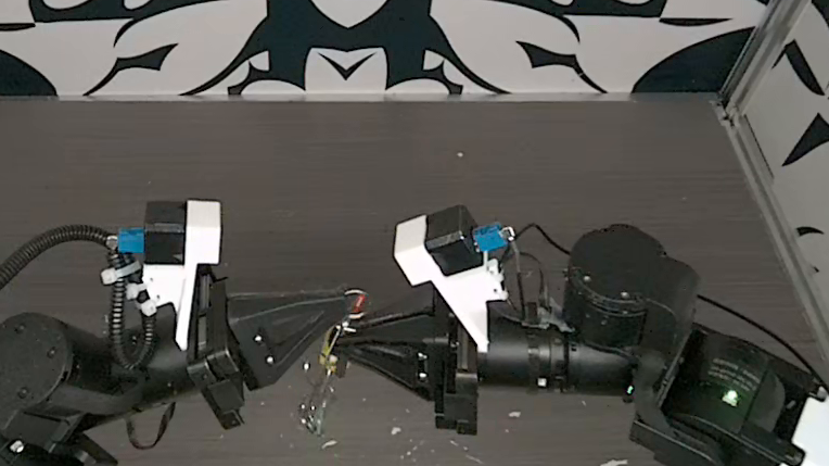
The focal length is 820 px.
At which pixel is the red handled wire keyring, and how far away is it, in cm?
(378, 444), 89.7 cm
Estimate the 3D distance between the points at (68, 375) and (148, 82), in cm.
82.7
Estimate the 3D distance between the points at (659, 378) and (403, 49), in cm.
80.2
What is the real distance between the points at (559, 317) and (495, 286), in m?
0.06
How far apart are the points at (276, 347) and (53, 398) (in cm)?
15.3
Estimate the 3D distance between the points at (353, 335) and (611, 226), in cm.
18.1
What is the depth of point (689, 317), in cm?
48.0
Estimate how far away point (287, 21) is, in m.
1.16
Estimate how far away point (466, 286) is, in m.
0.49
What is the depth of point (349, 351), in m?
0.56
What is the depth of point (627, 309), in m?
0.46
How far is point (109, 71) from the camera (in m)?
1.24
